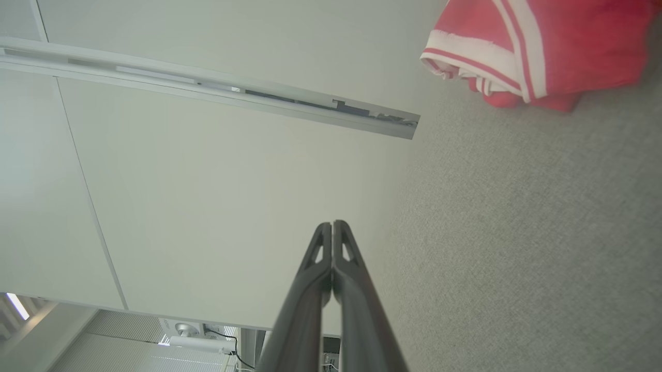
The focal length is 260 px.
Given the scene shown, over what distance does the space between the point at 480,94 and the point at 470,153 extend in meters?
0.059

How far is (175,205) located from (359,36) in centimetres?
76.6

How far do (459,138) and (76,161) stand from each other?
3.566ft

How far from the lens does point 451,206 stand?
26.3 centimetres

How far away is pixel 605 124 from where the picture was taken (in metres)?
0.131

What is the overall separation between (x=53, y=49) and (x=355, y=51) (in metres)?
0.792

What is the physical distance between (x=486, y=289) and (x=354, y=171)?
609mm

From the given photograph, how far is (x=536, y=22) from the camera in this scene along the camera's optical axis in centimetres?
13.8

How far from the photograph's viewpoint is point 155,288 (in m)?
1.071

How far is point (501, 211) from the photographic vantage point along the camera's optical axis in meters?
0.196

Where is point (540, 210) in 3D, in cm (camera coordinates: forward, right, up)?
(16.5, 13.9, -0.2)

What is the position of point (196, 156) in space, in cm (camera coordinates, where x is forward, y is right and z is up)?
(77.8, -40.9, 15.3)

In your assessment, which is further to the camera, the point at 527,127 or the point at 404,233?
the point at 404,233

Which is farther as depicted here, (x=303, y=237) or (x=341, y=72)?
(x=303, y=237)

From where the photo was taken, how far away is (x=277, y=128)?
2.396 ft

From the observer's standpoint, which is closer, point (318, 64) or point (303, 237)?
point (318, 64)

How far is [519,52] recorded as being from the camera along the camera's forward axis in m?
0.152

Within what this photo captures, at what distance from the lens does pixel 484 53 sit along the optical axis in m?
0.177

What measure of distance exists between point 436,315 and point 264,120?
0.651 meters

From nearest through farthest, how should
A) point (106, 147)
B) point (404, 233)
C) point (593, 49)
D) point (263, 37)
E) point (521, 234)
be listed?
point (593, 49), point (521, 234), point (404, 233), point (263, 37), point (106, 147)

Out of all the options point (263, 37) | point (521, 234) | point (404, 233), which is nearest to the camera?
point (521, 234)

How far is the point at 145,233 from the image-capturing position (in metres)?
0.932

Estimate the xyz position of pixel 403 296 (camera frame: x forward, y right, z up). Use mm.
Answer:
(337, 98, -120)
